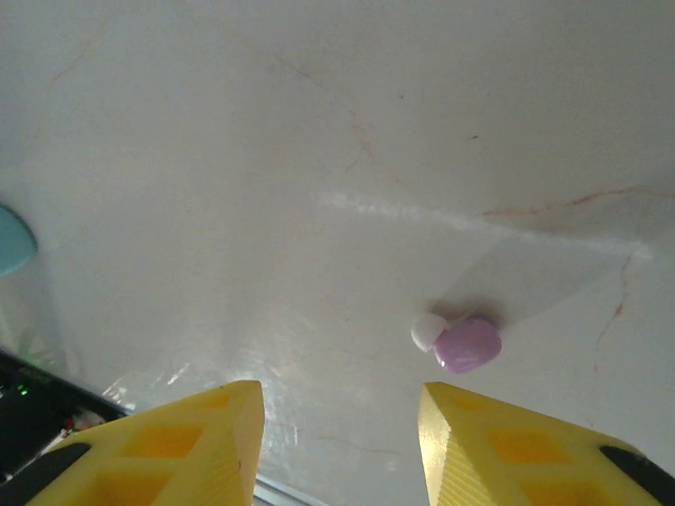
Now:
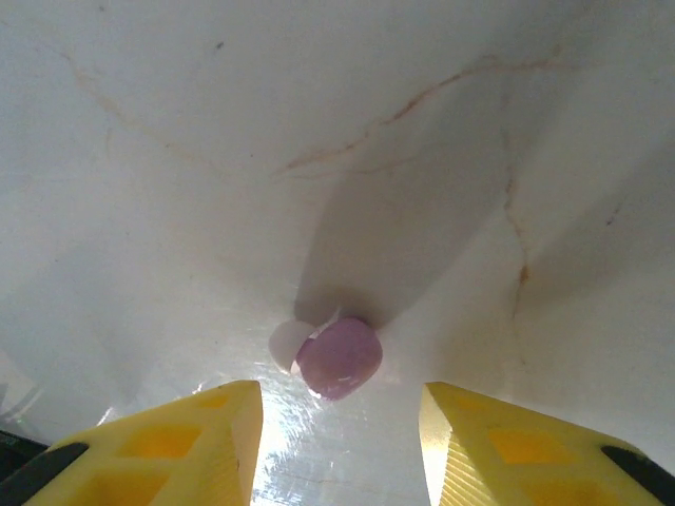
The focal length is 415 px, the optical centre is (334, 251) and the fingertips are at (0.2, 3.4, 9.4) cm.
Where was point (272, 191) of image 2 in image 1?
[463, 225]
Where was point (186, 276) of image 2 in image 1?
[353, 267]
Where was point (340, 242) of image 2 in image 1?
[496, 267]
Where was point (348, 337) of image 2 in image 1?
[477, 332]
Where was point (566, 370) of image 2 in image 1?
[625, 378]
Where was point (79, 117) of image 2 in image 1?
[335, 148]
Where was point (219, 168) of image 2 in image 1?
[430, 203]
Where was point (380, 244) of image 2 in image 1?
[525, 273]
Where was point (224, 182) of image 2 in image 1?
[428, 212]
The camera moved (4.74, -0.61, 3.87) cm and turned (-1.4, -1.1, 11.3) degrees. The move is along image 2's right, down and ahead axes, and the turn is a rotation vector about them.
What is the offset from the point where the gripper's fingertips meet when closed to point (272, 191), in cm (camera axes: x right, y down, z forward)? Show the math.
Match in image 1: (463, 225)
Lens distortion: small
With the camera's turn undone = (463, 225) rotated by (1.4, 1.1, -11.3) degrees = (463, 189)
Parallax in x = 463 - 272 = 191 px
Pixels from centre = 463 - 334 = 129 px
Depth = (focal length * move right - pixels from centre * move ahead) / parallax = (415 * 4.74 - 129 * 3.87) / 191 = (1967.1 - 499.23) / 191 = 1467.87 / 191 = 7.7 cm
Right of the camera = (x - centre x) * depth / focal length = (272 - 334) * 7.7 / 415 = -1.2 cm
Down from the camera = (y - centre y) * depth / focal length = (191 - 251) * 7.7 / 415 = -1.1 cm
Offset = (right, down, depth) - fingertips = (-1.2, -1.1, 7.7) - (0.2, 3.4, 9.4) = (-1.4, -4.5, -1.7) cm
Would the fingertips close on that exact spot? no
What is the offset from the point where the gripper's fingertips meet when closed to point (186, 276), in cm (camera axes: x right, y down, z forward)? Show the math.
Match in image 1: (353, 267)
Lens distortion: small
With the camera's turn undone = (353, 267) rotated by (1.4, 1.1, -11.3) degrees = (363, 252)
Parallax in x = 363 - 186 = 177 px
Pixels from centre = 363 - 334 = 29 px
Depth = (focal length * move right - pixels from centre * move ahead) / parallax = (415 * 4.74 - 29 * 3.87) / 177 = (1967.1 - 112.23) / 177 = 1854.87 / 177 = 10.5 cm
Right of the camera = (x - centre x) * depth / focal length = (186 - 334) * 10.5 / 415 = -3.7 cm
Down from the camera = (y - centre y) * depth / focal length = (276 - 251) * 10.5 / 415 = 0.6 cm
Offset = (right, down, depth) - fingertips = (-3.7, 0.6, 10.5) - (0.2, 3.4, 9.4) = (-3.9, -2.8, 1.1) cm
Would the fingertips close on that exact spot? no
